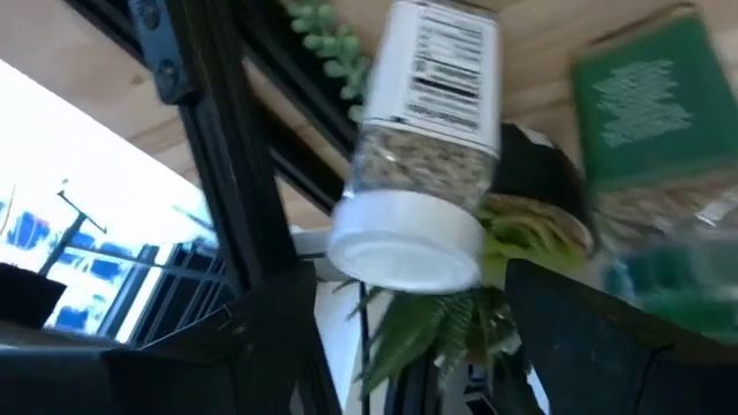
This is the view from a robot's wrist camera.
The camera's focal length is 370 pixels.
<question>which one is more distant the point at <462, 189> or the point at <383, 27>
A) the point at <383, 27>
B) the point at <462, 189></question>
<answer>A</answer>
<question>Camera distance of the point at <155, 107>?
A) 26.9 inches
B) 15.9 inches
C) 9.4 inches</question>
<answer>C</answer>
<question>What's the range from the camera to the white-lidded jar @ <418, 173>?
A) 2.6 inches
B) 6.5 inches
C) 4.1 inches</question>
<answer>C</answer>
<question>Say how far the point at <423, 182> is from the point at <385, 62>.
A) 1.3 inches
B) 1.8 inches</question>
<answer>B</answer>
<question>For the point at <507, 255> and the point at <423, 182>, whose distance to the camera is larger?
A) the point at <507, 255>
B) the point at <423, 182></question>
<answer>A</answer>
<question>Which of the point at <385, 62> or the point at <74, 21> is the shorter distance from the camera?
A) the point at <74, 21>
B) the point at <385, 62></question>
<answer>B</answer>
<question>How much distance lies between the white-lidded jar @ <418, 173> and the point at <155, 107>, point to point?
A) 8.4 inches
B) 5.5 inches
C) 3.5 inches</question>
<answer>A</answer>
